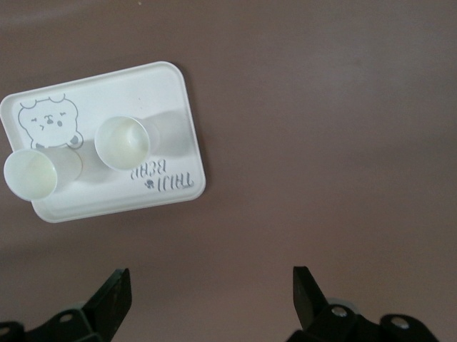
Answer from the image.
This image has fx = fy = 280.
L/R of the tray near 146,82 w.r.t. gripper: left
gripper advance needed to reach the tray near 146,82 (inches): 11.4
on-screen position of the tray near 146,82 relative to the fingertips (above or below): above
